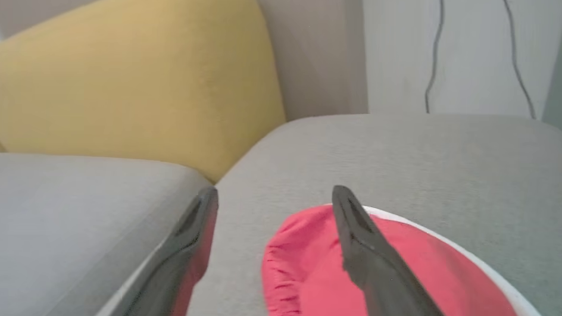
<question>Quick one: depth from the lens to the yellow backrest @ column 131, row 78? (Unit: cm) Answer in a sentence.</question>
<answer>The camera is 60.9 cm from the yellow backrest @ column 131, row 78.</answer>
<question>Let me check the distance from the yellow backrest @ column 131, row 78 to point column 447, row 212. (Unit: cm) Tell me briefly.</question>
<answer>Around 61.8 cm, point to point.</answer>
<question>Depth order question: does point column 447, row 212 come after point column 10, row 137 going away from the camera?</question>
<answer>no</answer>
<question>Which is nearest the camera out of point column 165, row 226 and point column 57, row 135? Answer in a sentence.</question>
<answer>It's point column 165, row 226.</answer>
